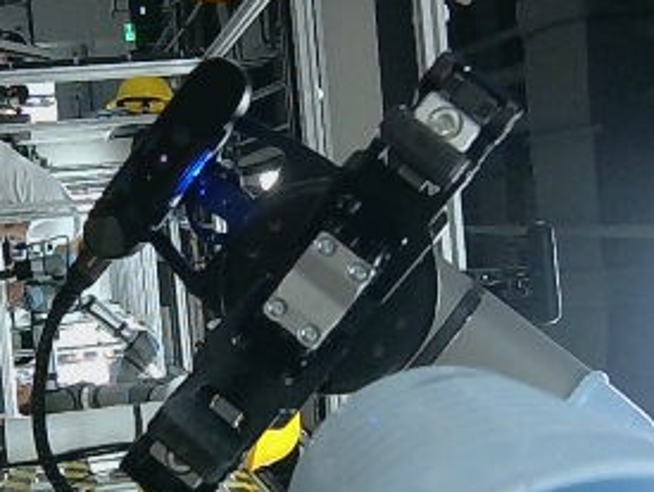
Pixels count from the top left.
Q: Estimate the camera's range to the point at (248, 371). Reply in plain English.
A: Roughly 312 mm.
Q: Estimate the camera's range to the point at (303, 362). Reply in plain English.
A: Roughly 317 mm.
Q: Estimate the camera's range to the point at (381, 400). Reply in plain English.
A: Roughly 191 mm.
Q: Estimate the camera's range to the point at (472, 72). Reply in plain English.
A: Roughly 308 mm.
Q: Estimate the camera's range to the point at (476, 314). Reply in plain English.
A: Roughly 492 mm.
